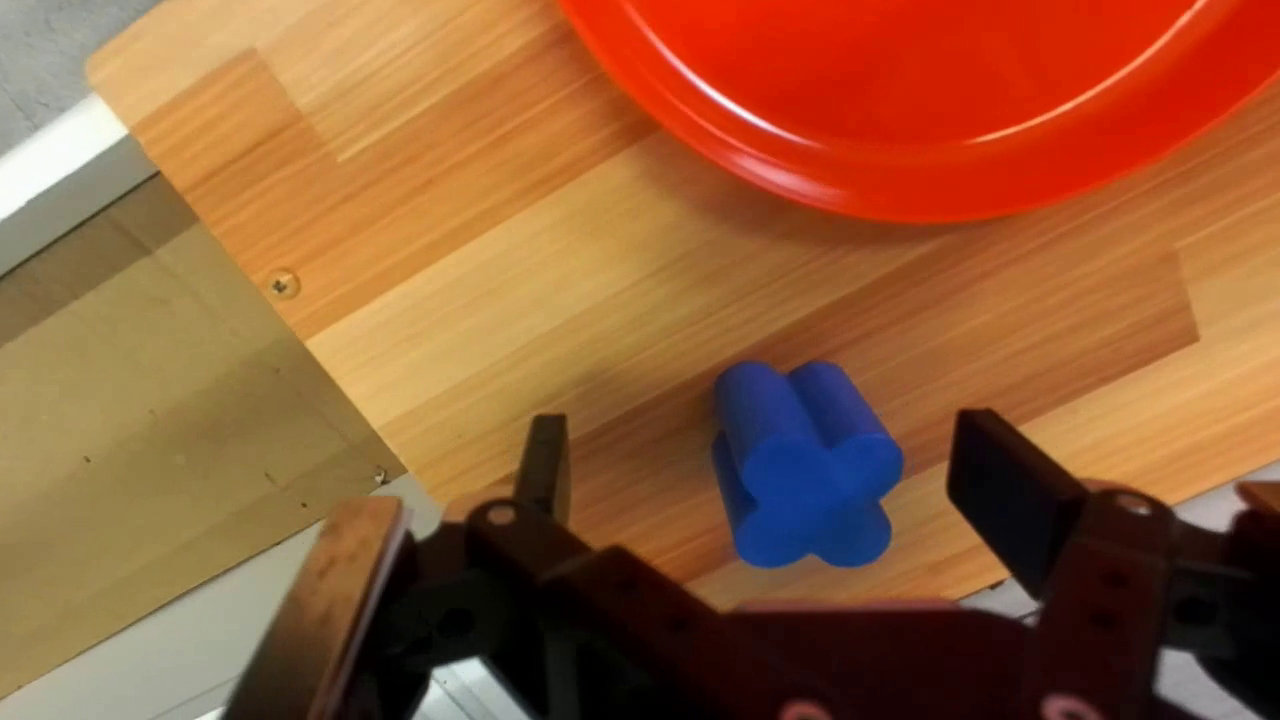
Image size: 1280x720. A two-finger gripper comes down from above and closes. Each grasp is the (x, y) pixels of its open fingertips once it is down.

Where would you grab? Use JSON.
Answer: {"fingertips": [[668, 434], [910, 436]]}

